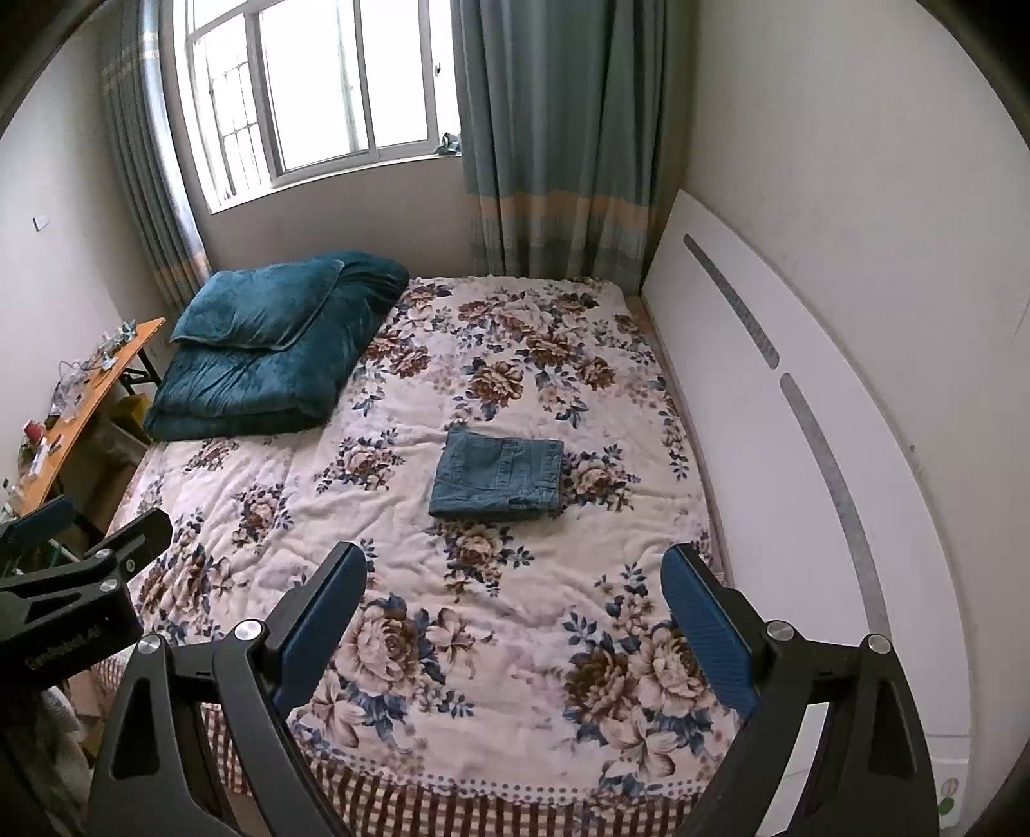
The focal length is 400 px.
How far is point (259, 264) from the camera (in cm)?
170.3
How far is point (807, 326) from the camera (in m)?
0.651
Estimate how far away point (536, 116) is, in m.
1.141
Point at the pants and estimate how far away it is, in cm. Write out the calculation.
Pixel: (497, 475)
Opposite edges: (435, 473), (561, 478)
Apparent span = √((561 − 435)² + (478 − 473)²) = 126 px
Real span ≈ 30.1 cm
Distance from the camera = focal length × real span / apparent span = 400 × 30.1 / 126 = 95.6 cm
